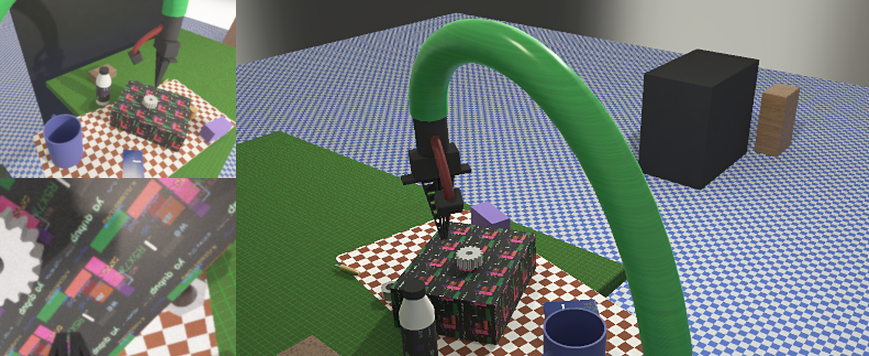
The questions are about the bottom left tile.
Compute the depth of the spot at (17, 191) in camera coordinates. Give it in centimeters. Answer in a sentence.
The camera sees the spot at (17, 191) at a depth of 12.2 cm.
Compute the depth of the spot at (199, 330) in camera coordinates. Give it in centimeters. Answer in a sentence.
The camera sees the spot at (199, 330) at a depth of 26.1 cm.
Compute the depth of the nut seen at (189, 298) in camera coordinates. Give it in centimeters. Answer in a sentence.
The camera sees the nut seen at (189, 298) at a depth of 23.3 cm.
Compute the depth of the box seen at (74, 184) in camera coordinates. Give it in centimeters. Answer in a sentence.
The camera sees the box seen at (74, 184) at a depth of 12.5 cm.
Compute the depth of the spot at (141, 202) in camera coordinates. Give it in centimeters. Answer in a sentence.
The camera sees the spot at (141, 202) at a depth of 13.3 cm.
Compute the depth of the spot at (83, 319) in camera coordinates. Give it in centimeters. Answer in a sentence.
The camera sees the spot at (83, 319) at a depth of 15.4 cm.
